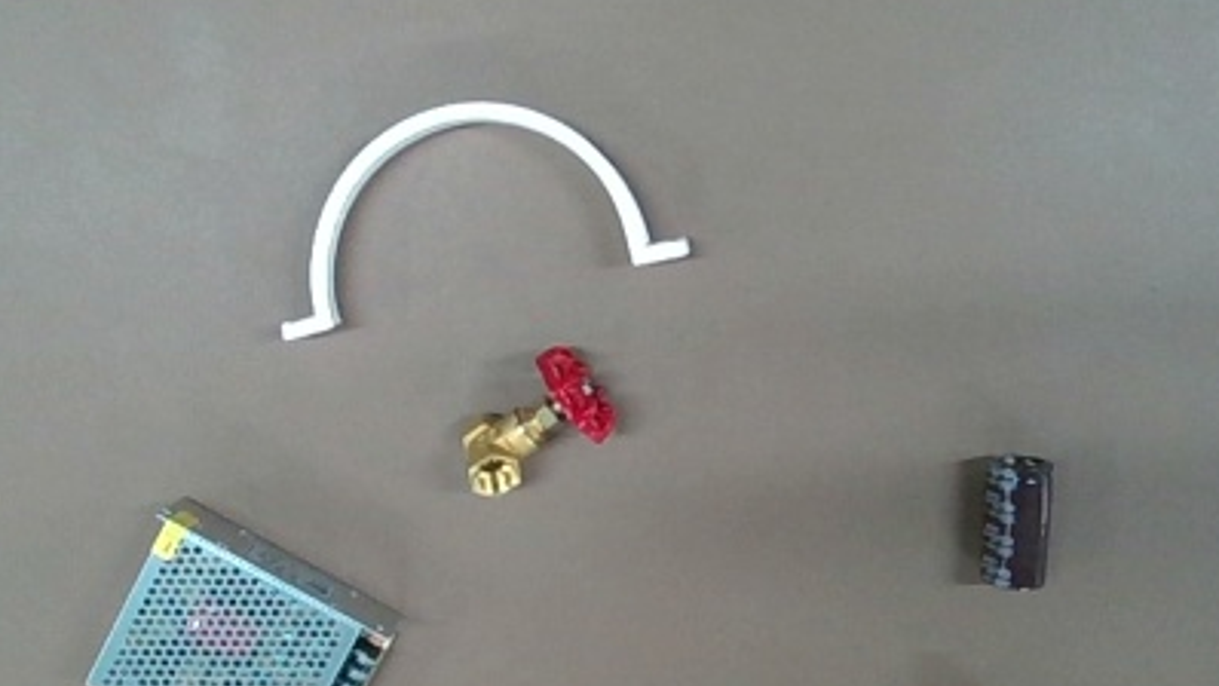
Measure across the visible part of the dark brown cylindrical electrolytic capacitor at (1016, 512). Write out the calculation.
Physical span ≈ 6.4 cm
Endpoints: (1012, 590), (1020, 458)
Apparent span = √((1020 − 1012)² + (590 − 458)²) = 132 px
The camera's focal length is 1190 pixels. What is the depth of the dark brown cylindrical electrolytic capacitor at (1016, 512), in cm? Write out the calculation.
Depth = focal length × physical span ÷ apparent span = 1190 × 6.4 ÷ 132 = 57.7 cm
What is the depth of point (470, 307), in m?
0.59
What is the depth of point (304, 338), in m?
0.60
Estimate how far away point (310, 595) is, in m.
0.58
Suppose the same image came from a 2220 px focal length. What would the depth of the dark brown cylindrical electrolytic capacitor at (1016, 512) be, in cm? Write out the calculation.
Depth = focal length × physical span ÷ apparent span = 2220 × 6.4 ÷ 132 = 107.6 cm
